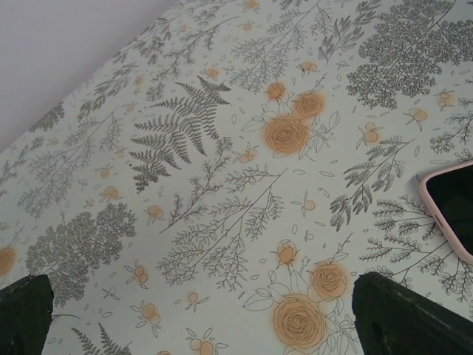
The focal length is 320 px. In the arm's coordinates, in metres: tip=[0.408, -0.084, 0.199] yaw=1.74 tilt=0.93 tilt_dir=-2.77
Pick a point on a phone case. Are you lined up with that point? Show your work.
Phone case: at (462, 253)
Where the gripper would land, going straight down: (262, 320)
Gap right in the image ≈ 0.150 m
Gap up in the image ≈ 0.042 m
Image right, in the arm's axes = (cos(yaw), sin(yaw)) = (cos(1.74), sin(1.74)) = (-0.168, 0.986)
Image up, in the arm's axes = (-sin(yaw), cos(yaw)) = (-0.986, -0.168)
Move = gap right × image right + gap up × image up = 0.150 × (-0.168, 0.986) + 0.042 × (-0.986, -0.168) = (-0.067, 0.141) m
Target = tip + move = (0.408, -0.084) + (-0.067, 0.141) = (0.341, 0.057) m
Distance to move = √((-0.067)² + 0.141²) = 0.156 m
Lined up (within 0.02 m)? 0.156 ≥ 0.02, so no
